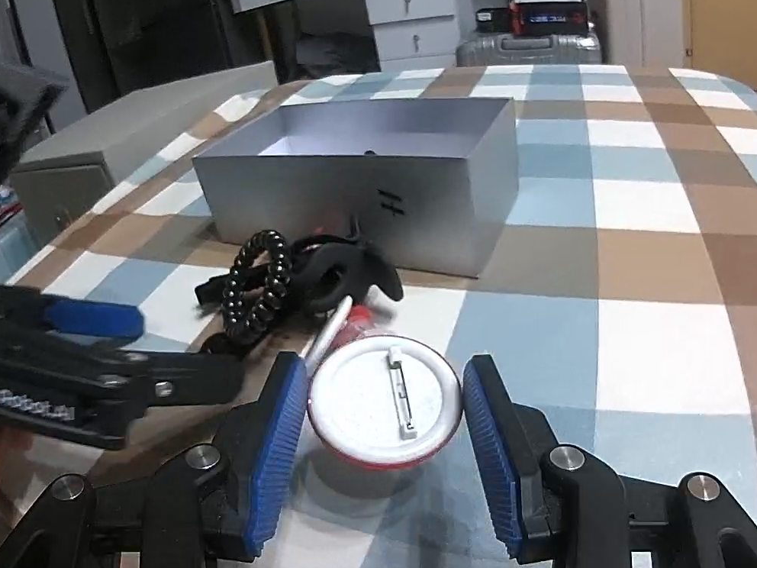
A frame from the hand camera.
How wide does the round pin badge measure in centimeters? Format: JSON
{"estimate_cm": 4.0}
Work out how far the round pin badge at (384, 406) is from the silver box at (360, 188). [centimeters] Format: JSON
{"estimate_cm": 13.3}
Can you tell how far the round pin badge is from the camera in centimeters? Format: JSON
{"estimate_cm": 11.8}
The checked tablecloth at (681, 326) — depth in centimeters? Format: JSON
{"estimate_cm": 17.4}
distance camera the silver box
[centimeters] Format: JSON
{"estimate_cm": 23.1}
